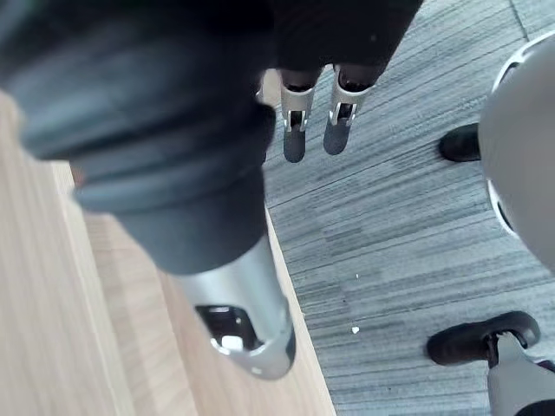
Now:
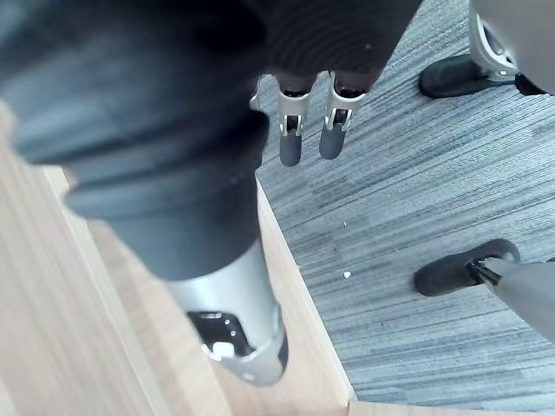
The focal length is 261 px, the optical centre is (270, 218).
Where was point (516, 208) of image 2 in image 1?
[538, 281]
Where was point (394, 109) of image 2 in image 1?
[415, 168]
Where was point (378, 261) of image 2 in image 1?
[390, 319]
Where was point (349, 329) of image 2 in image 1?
[352, 390]
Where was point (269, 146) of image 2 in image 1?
[285, 188]
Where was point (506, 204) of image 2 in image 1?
[528, 276]
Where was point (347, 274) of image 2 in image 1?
[355, 329]
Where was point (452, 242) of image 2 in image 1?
[469, 309]
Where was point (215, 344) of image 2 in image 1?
on the gripper
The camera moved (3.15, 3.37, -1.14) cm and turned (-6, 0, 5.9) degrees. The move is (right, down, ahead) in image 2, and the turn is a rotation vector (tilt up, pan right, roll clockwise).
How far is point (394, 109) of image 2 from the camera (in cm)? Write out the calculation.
In image 1: (415, 168)
Lens distortion: small
Without the rotation = (415, 168) rotated by (6, 0, -5.9) degrees = (412, 124)
Parallax in x = 412 - 394 = 18 px
Pixels from centre = 412 - 270 = 142 px
Depth = (focal length × move right - pixels from centre × move ahead) / parallax = (261 × 3.15 - 142 × (-1.14)) / 18 = (822.15 - (-161.88)) / 18 = 984.03 / 18 = 54.7 cm
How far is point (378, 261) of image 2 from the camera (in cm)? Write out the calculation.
In image 1: (390, 319)
Lens distortion: small
Without the rotation = (390, 319) rotated by (6, 0, -5.9) degrees = (394, 276)
Parallax in x = 394 - 378 = 16 px
Pixels from centre = 394 - 270 = 124 px
Depth = (focal length × move right - pixels from centre × move ahead) / parallax = (261 × 3.15 - 124 × (-1.14)) / 16 = (822.15 - (-141.36)) / 16 = 963.51 / 16 = 60.2 cm
